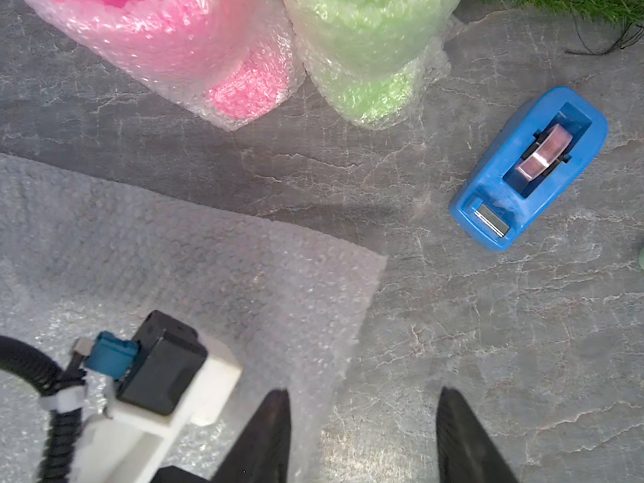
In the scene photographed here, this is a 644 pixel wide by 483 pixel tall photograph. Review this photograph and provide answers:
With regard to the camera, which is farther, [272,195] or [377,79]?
[272,195]

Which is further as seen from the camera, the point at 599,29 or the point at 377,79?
the point at 599,29

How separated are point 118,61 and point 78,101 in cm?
19.9

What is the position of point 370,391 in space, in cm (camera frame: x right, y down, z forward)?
(4.1, 11.0, 32.7)

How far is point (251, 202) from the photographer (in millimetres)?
341

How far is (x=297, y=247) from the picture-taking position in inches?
13.21

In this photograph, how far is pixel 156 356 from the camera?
0.195 m

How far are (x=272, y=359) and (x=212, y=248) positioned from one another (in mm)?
100

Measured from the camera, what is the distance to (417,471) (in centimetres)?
32.2

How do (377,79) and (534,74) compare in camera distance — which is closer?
(377,79)

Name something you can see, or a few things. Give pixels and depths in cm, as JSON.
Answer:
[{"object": "flat bubble wrap sheet", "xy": [136, 264], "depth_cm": 35.7}, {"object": "blue tape dispenser", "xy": [531, 167], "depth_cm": 25.8}]

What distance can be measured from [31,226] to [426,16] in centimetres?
37.4

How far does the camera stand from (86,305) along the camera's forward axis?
364mm

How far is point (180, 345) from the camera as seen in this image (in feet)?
0.648

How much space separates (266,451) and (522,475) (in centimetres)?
31.3

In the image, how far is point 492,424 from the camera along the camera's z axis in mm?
313

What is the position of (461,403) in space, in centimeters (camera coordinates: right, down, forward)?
(3.1, 3.3, 8.9)

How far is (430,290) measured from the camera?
319 mm
